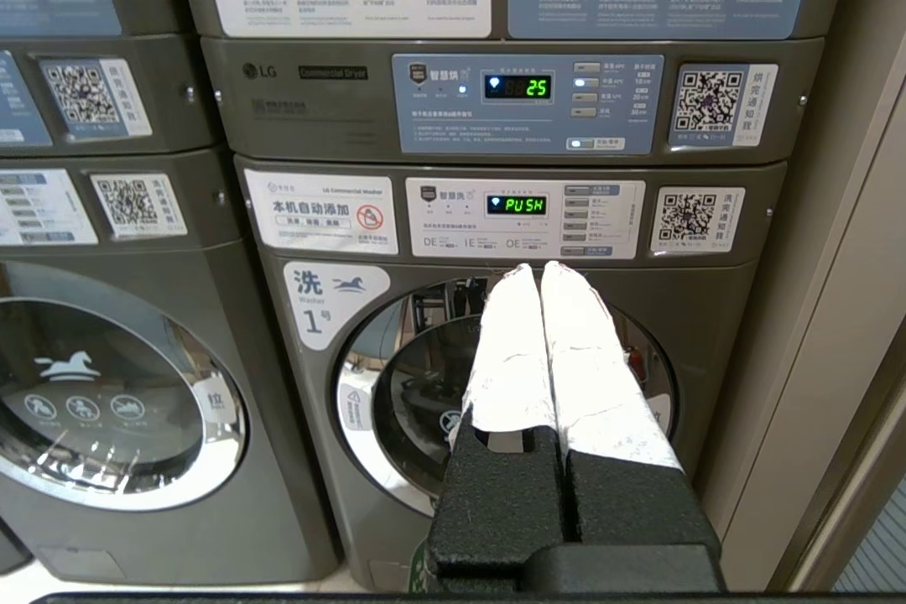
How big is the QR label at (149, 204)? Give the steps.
Real span ≈ 9.7 cm
Edge pixels: (102, 206), (178, 204)
Span in pixels = √((178 - 102)² + (206 - 204)²) = 76 px
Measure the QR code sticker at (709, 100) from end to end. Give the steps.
Real span ≈ 6.3 cm
Edge pixels: (708, 132), (710, 71)
Span in pixels = √((710 - 708)² + (132 - 71)²) = 61 px
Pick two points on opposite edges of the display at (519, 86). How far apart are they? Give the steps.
Real span ≈ 7.0 cm
Edge pixels: (484, 86), (550, 86)
Span in pixels = 550 - 484 = 66 px
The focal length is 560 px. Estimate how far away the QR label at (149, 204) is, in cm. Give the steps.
Distance from the camera = focal length × real span / span in pixels = 560 × 9.7 / 76 = 71.5 cm
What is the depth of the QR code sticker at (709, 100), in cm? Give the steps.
Distance from the camera = focal length × real span / span in pixels = 560 × 6.3 / 61 = 57.8 cm
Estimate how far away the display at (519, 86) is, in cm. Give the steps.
Distance from the camera = focal length × real span / span in pixels = 560 × 7.0 / 66 = 59.4 cm
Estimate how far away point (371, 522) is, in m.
1.054
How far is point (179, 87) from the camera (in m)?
0.650
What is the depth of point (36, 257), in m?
0.748
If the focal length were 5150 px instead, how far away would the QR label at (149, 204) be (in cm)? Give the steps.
Distance from the camera = focal length × real span / span in pixels = 5150 × 9.7 / 76 = 657.3 cm
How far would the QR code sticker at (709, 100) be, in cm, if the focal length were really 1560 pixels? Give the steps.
Distance from the camera = focal length × real span / span in pixels = 1560 × 6.3 / 61 = 161.1 cm
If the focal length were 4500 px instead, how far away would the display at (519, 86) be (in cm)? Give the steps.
Distance from the camera = focal length × real span / span in pixels = 4500 × 7.0 / 66 = 477.3 cm
